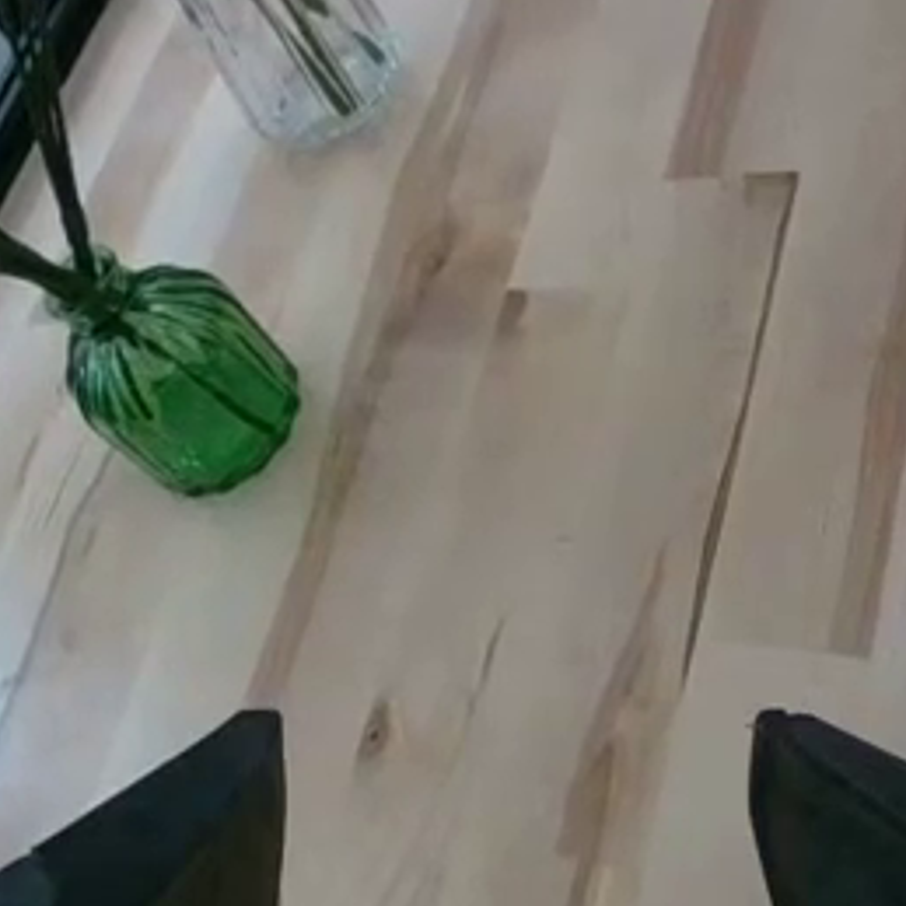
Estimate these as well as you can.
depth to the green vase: 36 centimetres
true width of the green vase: 8 centimetres
